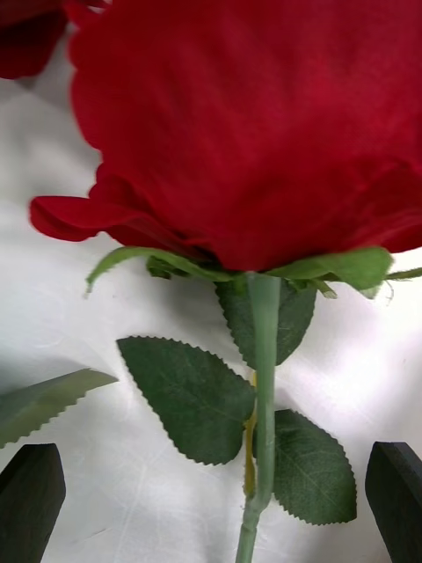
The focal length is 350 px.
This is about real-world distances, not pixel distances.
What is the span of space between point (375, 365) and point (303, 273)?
81mm

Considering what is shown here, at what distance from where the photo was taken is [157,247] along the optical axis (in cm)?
7.9

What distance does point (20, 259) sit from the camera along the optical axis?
0.115 meters

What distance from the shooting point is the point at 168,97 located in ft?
0.175

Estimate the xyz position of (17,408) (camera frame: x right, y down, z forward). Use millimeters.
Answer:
(-61, 40, 110)

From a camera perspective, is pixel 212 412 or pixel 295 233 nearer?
pixel 295 233

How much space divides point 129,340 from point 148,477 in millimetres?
52

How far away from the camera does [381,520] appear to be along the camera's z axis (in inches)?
3.49

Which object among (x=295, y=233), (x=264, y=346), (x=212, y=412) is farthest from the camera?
(x=212, y=412)

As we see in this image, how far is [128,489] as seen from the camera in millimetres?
126

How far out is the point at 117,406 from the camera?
0.402 feet

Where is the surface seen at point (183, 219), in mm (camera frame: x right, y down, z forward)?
(-4, -12, 67)

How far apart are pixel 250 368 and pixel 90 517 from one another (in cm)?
8.2

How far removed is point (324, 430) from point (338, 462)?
0.044 feet

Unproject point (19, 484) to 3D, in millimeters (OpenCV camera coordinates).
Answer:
(-44, 48, 81)

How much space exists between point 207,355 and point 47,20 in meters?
0.111

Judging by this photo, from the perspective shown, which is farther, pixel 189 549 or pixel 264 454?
pixel 189 549

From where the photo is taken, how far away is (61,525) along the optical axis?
0.127 metres

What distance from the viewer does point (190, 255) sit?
78 millimetres

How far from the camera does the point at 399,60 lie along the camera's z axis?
4.8cm

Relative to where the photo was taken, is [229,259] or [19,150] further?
[19,150]

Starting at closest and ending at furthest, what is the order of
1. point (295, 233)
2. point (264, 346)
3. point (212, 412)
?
point (295, 233) → point (264, 346) → point (212, 412)
